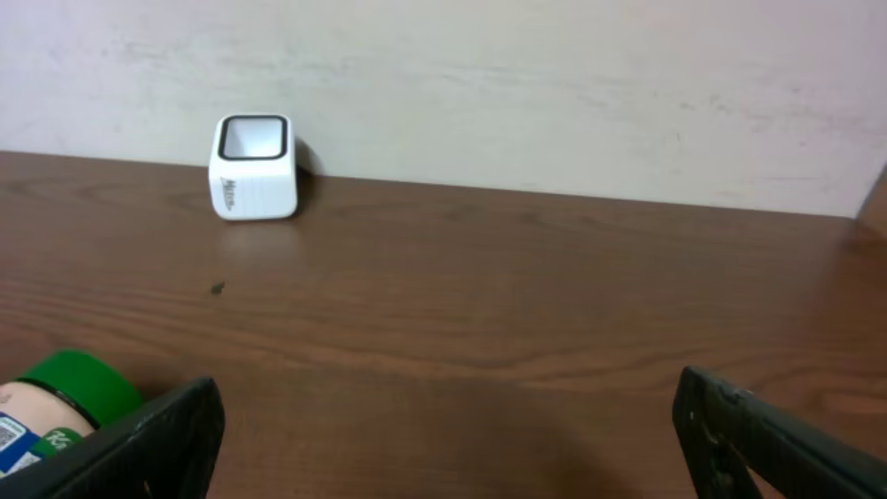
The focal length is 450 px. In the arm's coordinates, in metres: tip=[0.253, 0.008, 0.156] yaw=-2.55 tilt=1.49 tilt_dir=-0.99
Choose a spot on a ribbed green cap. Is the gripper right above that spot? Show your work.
Ribbed green cap: pixel (69, 372)
Spot straight below the gripper: below the image
Gap right in the image ≈ -0.180 m
Gap up in the image ≈ 0.097 m
Image right, in the arm's axes = (cos(yaw), sin(yaw)) = (cos(-2.55), sin(-2.55)) = (-0.830, -0.558)
Image up, in the arm's axes = (-sin(yaw), cos(yaw)) = (0.558, -0.830)
Move = gap right * image right + gap up * image up = -0.180 * (-0.830, -0.558) + 0.097 * (0.558, -0.830) = (0.204, 0.020) m
Target = tip + move = (0.253, 0.008) + (0.204, 0.020) = (0.457, 0.028) m
Distance to move = sqrt(0.204^2 + 0.020^2) = 0.205 m
Lined up (within 0.02 m)? 0.205 >= 0.02, so no
